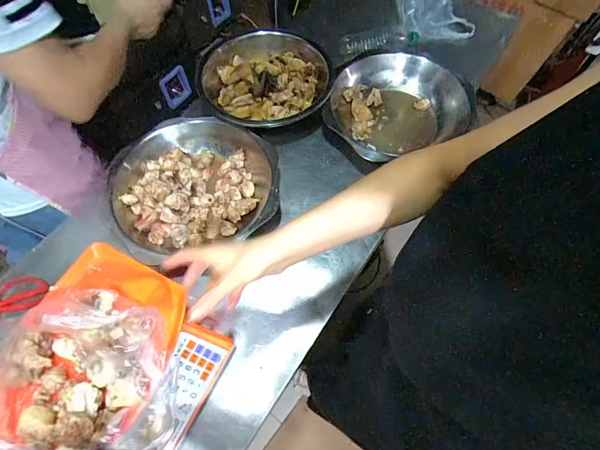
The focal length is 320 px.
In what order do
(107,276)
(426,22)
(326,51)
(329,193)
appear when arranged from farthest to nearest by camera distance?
1. (426,22)
2. (326,51)
3. (329,193)
4. (107,276)

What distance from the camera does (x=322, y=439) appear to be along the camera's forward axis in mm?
1290

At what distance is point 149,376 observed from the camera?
452 millimetres

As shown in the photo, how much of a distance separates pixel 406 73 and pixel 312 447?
4.461ft

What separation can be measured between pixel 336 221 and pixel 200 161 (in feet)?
1.626

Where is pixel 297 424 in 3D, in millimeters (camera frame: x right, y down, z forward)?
(-12, 798, 1296)

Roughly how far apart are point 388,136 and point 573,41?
1.419 meters

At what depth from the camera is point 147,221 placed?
0.662m

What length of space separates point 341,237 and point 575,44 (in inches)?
75.50

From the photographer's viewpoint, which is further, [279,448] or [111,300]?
[279,448]

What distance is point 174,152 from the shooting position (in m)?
0.751

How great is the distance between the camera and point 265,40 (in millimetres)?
882

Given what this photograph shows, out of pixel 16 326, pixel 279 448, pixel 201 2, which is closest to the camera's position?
pixel 16 326

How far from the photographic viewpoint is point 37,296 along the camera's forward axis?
65.0 centimetres

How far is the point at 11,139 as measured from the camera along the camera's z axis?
0.574m

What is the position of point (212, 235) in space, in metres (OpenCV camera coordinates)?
(-0.184, 0.022, 0.680)

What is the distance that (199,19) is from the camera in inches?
71.72

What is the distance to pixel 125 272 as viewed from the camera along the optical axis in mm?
554

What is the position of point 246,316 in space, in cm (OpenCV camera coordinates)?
(-10.4, 17.6, 62.6)

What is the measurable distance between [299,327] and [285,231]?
0.306m

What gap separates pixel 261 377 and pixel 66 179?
1.889 ft

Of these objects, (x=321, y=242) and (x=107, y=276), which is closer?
(x=321, y=242)

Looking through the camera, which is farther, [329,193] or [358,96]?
[358,96]
